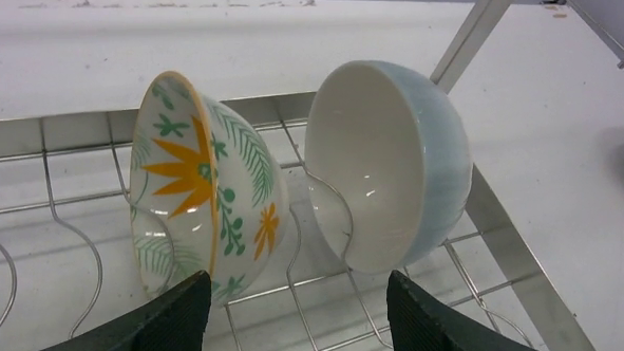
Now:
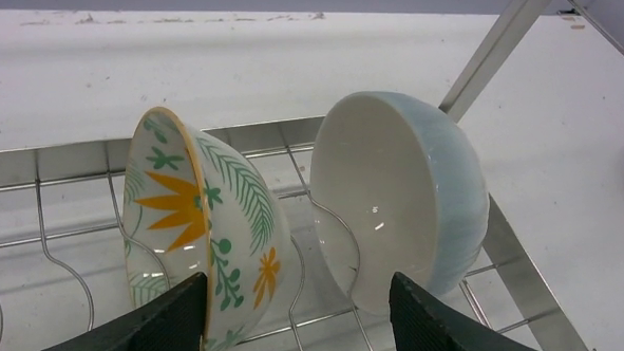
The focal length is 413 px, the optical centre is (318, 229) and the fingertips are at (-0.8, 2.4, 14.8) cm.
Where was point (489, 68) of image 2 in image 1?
[471, 47]
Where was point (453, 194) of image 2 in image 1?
[439, 155]
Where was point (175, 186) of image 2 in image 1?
[180, 153]
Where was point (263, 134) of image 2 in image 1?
[259, 109]
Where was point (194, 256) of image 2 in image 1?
[197, 218]
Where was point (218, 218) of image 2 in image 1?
[223, 169]
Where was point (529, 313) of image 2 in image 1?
[512, 275]
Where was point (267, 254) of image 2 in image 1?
[267, 208]
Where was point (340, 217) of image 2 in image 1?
[333, 186]
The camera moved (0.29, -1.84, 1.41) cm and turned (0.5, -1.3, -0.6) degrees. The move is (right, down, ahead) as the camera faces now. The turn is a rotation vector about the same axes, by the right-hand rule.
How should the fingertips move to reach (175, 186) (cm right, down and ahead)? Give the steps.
In image 1: (180, 153)
Lens distortion: small
With the camera's turn undone = (180, 153) rotated by (-0.5, 1.3, 0.6) degrees = (191, 156)
Parallax in y = 156 − 186 = -30 px
Pixels from centre = 156 − 229 = -73 px
Depth = (focal length × move down − pixels from centre × move ahead) / parallax = (413 × (-1.84) − (-73) × 1.41) / (-30) = (-759.92 − (-102.93)) / (-30) = -656.99 / (-30) = 21.9 cm
Right of the camera = (x − centre x) × depth / focal length = (175 − 318) × 21.9 / 413 = -7.6 cm
Down from the camera = (y − centre y) × depth / focal length = (186 − 229) × 21.9 / 413 = -2.3 cm
Offset = (right, down, depth) − fingertips = (-7.6, -2.3, 21.9) − (-0.8, 2.4, 14.8) = (-6.8, -4.7, 7.1) cm
Between the fingers? no
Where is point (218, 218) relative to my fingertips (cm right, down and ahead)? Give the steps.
In image 1: (223, 169)
Lens distortion: small
With the camera's turn undone = (223, 169) rotated by (-0.5, 1.3, 0.6) degrees = (234, 172)
Parallax in y = 172 − 218 = -46 px
Pixels from centre = 172 − 229 = -57 px
Depth = (focal length × move down − pixels from centre × move ahead) / parallax = (413 × (-1.84) − (-57) × 1.41) / (-46) = (-759.92 − (-80.37)) / (-46) = -679.55 / (-46) = 14.8 cm
Right of the camera = (x − centre x) × depth / focal length = (218 − 318) × 14.8 / 413 = -3.6 cm
Down from the camera = (y − centre y) × depth / focal length = (218 − 229) × 14.8 / 413 = -0.4 cm
Offset = (right, down, depth) − fingertips = (-3.6, -0.4, 14.8) − (-0.8, 2.4, 14.8) = (-2.8, -2.8, 0.0) cm
Between the fingers? no
